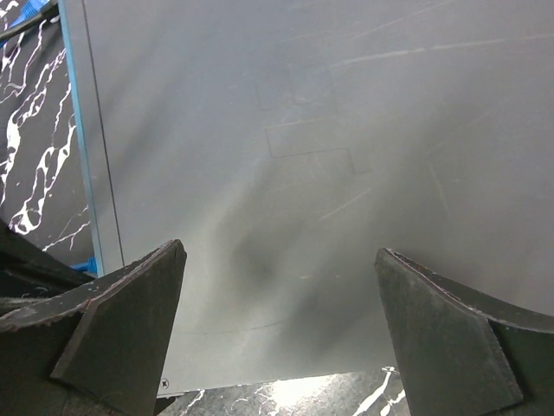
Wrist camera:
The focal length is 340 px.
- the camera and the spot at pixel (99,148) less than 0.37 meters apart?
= Yes
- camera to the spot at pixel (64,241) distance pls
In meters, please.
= 0.270
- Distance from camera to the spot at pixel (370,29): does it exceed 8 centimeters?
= Yes
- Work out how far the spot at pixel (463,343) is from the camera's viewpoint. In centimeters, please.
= 7.7
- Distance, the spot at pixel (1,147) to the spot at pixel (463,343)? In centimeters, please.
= 37.5
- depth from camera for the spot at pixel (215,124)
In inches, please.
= 7.4
